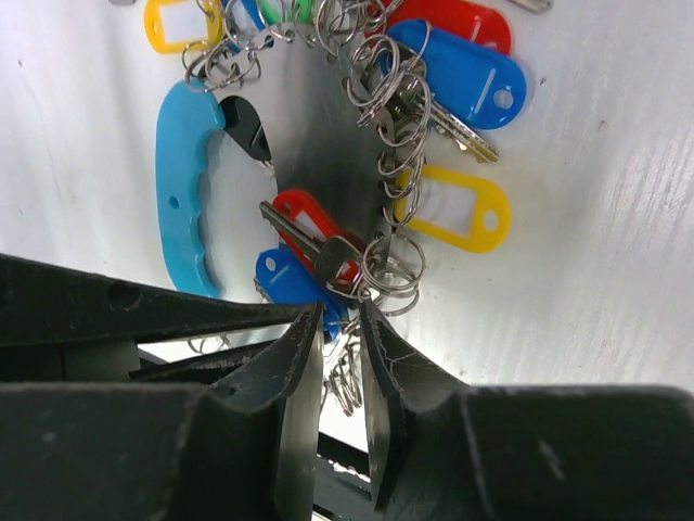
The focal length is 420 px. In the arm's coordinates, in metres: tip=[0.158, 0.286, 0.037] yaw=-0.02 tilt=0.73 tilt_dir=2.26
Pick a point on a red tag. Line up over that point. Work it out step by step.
Red tag: at (468, 21)
Where the gripper would land: (363, 292)
Error right in the image ≈ 0.029 m
Error up in the image ≈ 0.091 m
Image right, in the arm's axes = (cos(yaw), sin(yaw)) = (cos(-0.02), sin(-0.02)) = (1.000, -0.020)
Image up, in the arm's axes = (-sin(yaw), cos(yaw)) = (0.020, 1.000)
Move = error right * image right + error up * image up = 0.029 * (1.000, -0.020) + 0.091 * (0.020, 1.000) = (0.031, 0.090) m
Goal = tip + move = (0.158, 0.286) + (0.031, 0.090) = (0.189, 0.376) m
Distance to move = sqrt(0.031^2 + 0.090^2) = 0.095 m
Lined up to begin with (within 0.02 m)? 0.095 >= 0.02, so no
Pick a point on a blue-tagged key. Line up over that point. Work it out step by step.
Blue-tagged key: at (285, 282)
Where the gripper would land: (363, 292)
Error right in the image ≈ -0.037 m
Error up in the image ≈ -0.004 m
Image right, in the arm's axes = (cos(yaw), sin(yaw)) = (cos(-0.02), sin(-0.02)) = (1.000, -0.020)
Image up, in the arm's axes = (-sin(yaw), cos(yaw)) = (0.020, 1.000)
Move = error right * image right + error up * image up = -0.037 * (1.000, -0.020) + (-0.004) * (0.020, 1.000) = (-0.037, -0.003) m
Goal = tip + move = (0.158, 0.286) + (-0.037, -0.003) = (0.121, 0.283) m
Distance to move = sqrt((-0.037)^2 + (-0.003)^2) = 0.037 m
Lined up to begin with (within 0.02 m)? 0.037 >= 0.02, so no
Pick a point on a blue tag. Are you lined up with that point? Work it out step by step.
Blue tag: at (473, 80)
Where the gripper would land: (363, 292)
Error right in the image ≈ 0.033 m
Error up in the image ≈ 0.075 m
Image right, in the arm's axes = (cos(yaw), sin(yaw)) = (cos(-0.02), sin(-0.02)) = (1.000, -0.020)
Image up, in the arm's axes = (-sin(yaw), cos(yaw)) = (0.020, 1.000)
Move = error right * image right + error up * image up = 0.033 * (1.000, -0.020) + 0.075 * (0.020, 1.000) = (0.035, 0.074) m
Goal = tip + move = (0.158, 0.286) + (0.035, 0.074) = (0.193, 0.360) m
Distance to move = sqrt(0.035^2 + 0.074^2) = 0.082 m
Lined up (within 0.02 m)? 0.082 >= 0.02, so no
